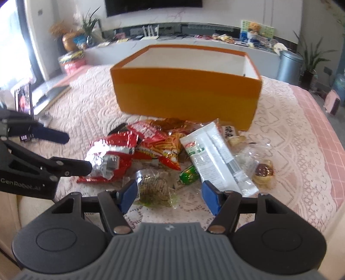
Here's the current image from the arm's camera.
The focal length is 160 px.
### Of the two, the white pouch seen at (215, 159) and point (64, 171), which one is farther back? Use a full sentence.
As for the white pouch seen at (215, 159) and point (64, 171), the farther away is the white pouch seen at (215, 159).

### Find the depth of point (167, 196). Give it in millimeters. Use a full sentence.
The distance from the camera to point (167, 196) is 209 mm.

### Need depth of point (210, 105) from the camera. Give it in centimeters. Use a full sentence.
The distance between the lens and point (210, 105) is 29.3 cm.

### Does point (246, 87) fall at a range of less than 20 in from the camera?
Yes.

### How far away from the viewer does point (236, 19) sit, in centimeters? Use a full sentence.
The camera is separated from point (236, 19) by 127.8 cm.

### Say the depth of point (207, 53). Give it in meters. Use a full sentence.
From where the picture was taken, point (207, 53) is about 0.398 m away.

